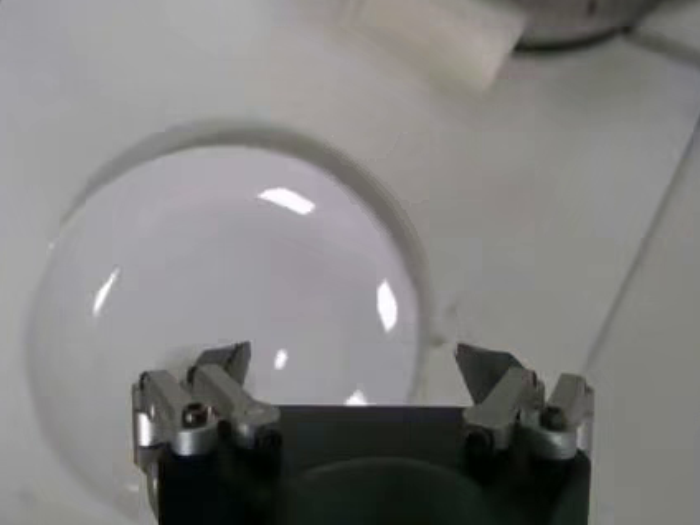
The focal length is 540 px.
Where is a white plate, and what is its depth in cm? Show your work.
Pixel: (227, 248)
Opposite edges: (31, 385), (389, 234)
Apparent size = sqrt((389 - 31)^2 + (385 - 234)^2) = 389 px
Actual size ≈ 30.3 cm
Distance from the camera = focal length * actual size / apparent size = 540 * 30.3 / 389 = 42.1 cm
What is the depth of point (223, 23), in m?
0.441
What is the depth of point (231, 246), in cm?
44.8
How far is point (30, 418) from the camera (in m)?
0.434
